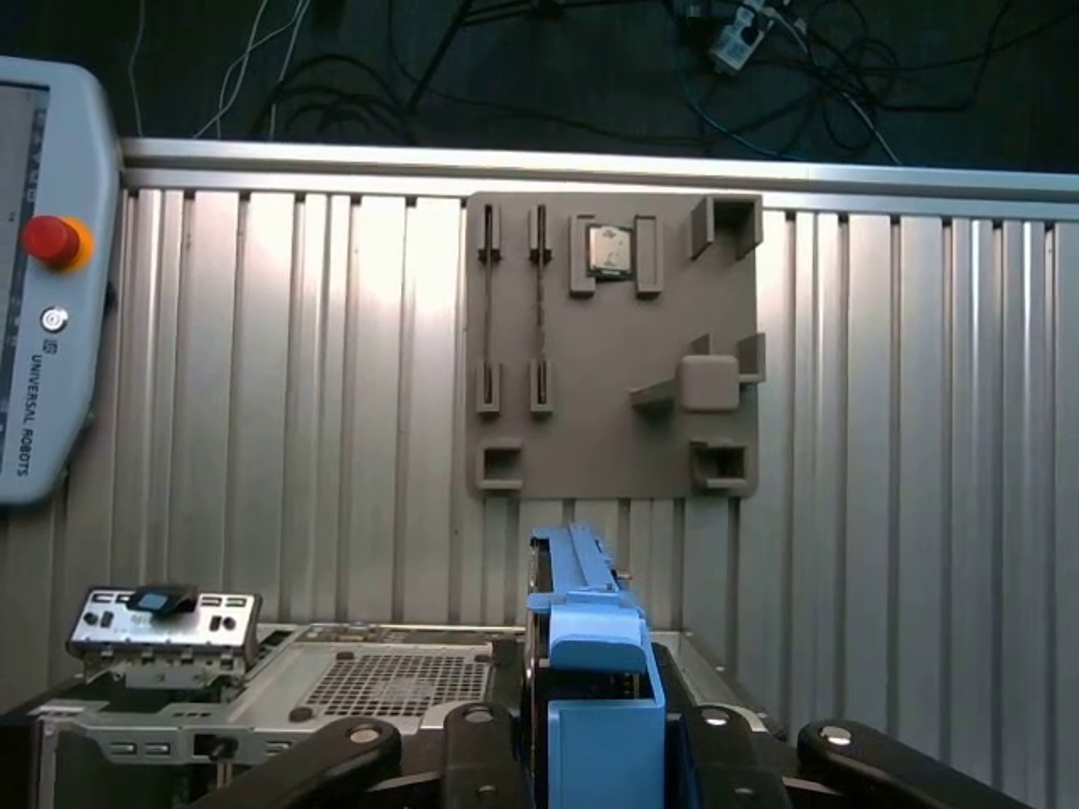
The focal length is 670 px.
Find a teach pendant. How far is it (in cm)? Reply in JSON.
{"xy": [51, 287], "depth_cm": 43.4}
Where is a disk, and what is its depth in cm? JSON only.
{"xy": [582, 632], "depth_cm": 12.0}
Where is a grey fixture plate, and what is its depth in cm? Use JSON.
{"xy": [607, 337], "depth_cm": 47.3}
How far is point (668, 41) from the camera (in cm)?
132.4
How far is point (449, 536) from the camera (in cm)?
47.2
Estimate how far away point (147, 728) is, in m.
0.294
